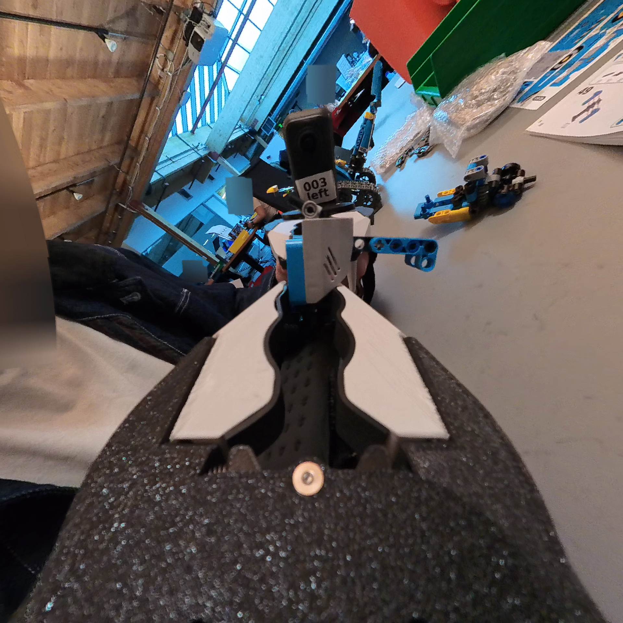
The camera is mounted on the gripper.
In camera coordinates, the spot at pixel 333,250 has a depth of 12.2 cm.
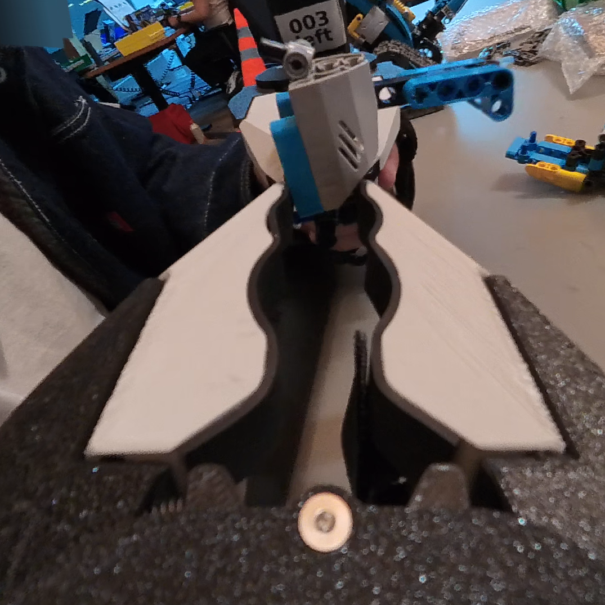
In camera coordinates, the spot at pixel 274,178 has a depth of 16.2 cm.
